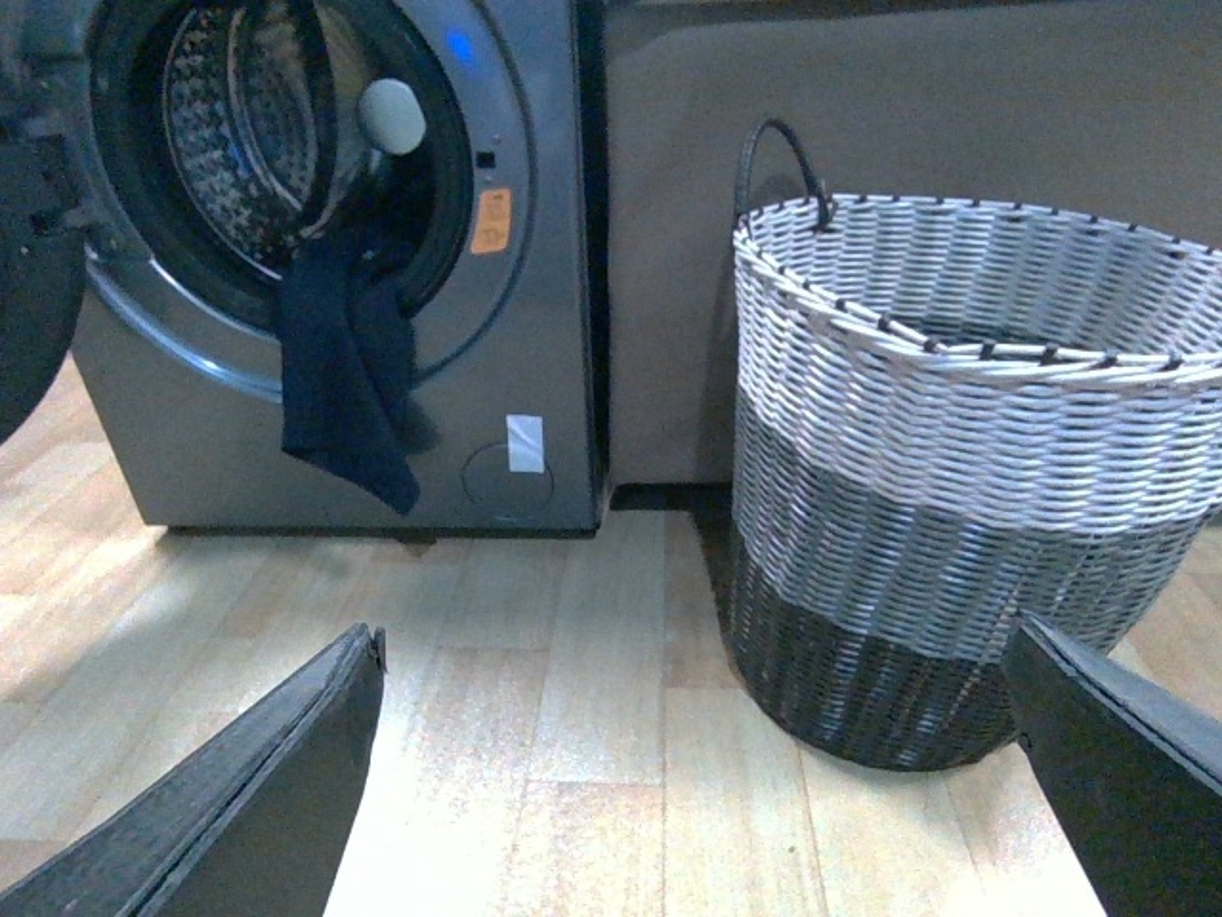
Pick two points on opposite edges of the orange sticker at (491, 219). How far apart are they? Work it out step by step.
True size ~ 6.3 cm
Edge pixels: (491, 190), (491, 253)
Apparent size = 253 - 190 = 63 px
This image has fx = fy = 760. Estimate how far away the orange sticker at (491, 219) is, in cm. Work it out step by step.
Distance from the camera = focal length * true size / apparent size = 760 * 6.3 / 63 = 76.0 cm
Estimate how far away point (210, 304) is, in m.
0.82
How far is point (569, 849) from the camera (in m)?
0.65
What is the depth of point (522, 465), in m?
0.94
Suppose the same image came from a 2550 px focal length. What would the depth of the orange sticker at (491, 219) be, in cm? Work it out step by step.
Distance from the camera = focal length * true size / apparent size = 2550 * 6.3 / 63 = 255.0 cm
